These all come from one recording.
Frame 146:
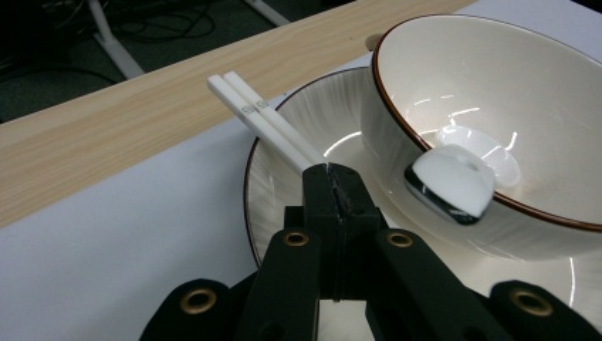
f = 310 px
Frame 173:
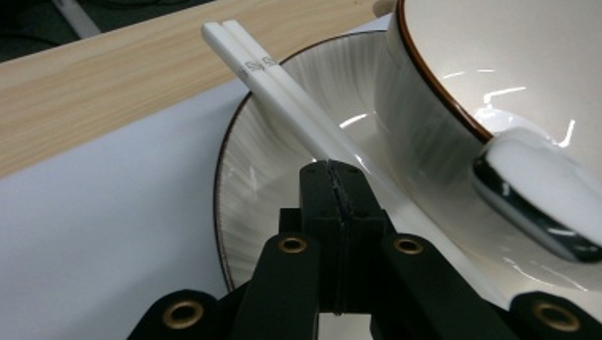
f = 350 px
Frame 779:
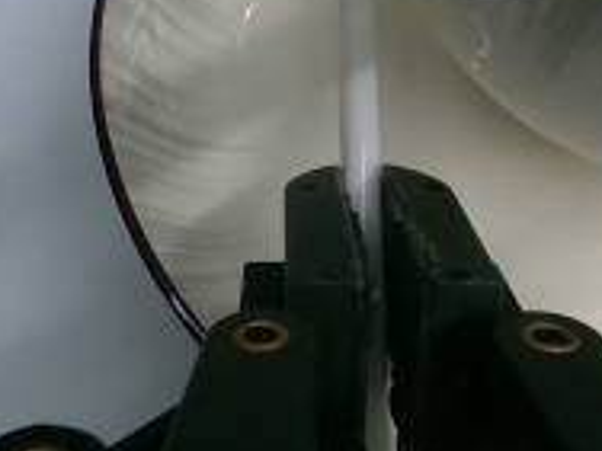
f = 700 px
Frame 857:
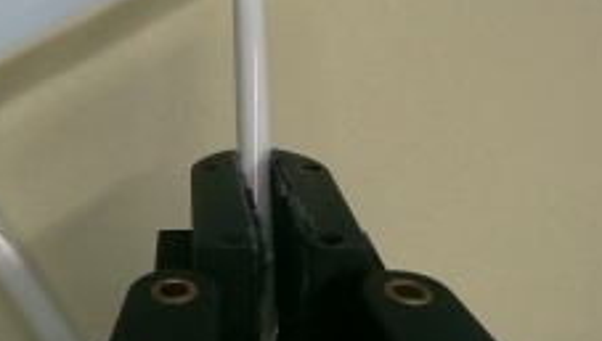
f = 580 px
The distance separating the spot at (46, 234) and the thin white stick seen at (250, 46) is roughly 6.8 centimeters.
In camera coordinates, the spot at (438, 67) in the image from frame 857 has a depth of 19.7 centimeters.
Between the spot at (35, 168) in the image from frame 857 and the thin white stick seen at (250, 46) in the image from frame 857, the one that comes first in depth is the thin white stick seen at (250, 46) in the image from frame 857.
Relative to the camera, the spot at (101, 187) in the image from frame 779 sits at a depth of 13.9 centimeters.
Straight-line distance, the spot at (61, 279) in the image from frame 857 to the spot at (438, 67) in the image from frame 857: 13.5 centimeters.
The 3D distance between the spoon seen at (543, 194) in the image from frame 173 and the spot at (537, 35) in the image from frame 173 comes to 12.5 centimeters.
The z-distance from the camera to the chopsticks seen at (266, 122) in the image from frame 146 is 13.8 centimeters.
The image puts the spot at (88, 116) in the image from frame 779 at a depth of 14.5 centimeters.
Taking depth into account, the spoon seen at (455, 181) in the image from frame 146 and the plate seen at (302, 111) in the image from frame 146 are 11.1 centimeters apart.
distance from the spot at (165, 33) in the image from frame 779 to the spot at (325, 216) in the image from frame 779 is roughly 6.3 centimeters
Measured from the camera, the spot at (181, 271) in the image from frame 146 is 13.4 centimeters away.
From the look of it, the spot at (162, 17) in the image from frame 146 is 145.2 centimeters from the camera.
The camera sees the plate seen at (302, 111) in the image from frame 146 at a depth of 16.7 centimeters.
